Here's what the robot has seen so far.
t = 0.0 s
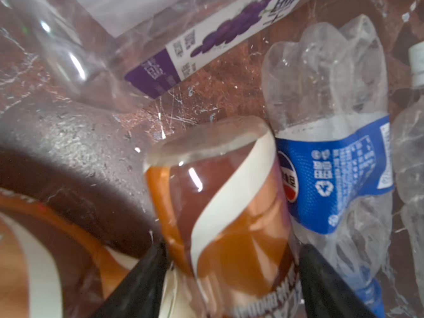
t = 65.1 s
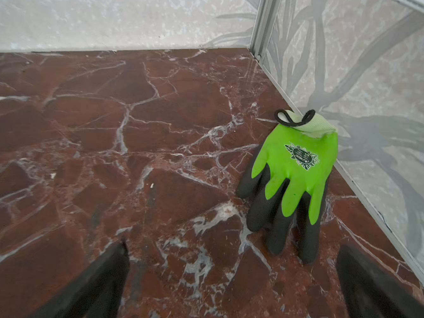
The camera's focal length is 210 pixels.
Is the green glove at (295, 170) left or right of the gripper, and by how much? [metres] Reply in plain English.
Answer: Centering the tool tip on the green glove at (295, 170) calls for a sideways translation of 0.083 m right.
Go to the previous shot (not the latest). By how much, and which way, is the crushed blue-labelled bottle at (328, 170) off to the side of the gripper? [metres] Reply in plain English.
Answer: Compared with the fingertips, the crushed blue-labelled bottle at (328, 170) sits off to the side by 0.045 m right.
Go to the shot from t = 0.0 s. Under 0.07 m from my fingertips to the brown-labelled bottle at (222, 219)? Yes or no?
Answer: Yes.
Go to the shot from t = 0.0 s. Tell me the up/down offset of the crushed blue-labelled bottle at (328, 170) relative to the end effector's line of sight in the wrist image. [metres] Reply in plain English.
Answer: For the arm to point straight at the crushed blue-labelled bottle at (328, 170), its up/down shift in the gripper's own frame is 0.031 m up.
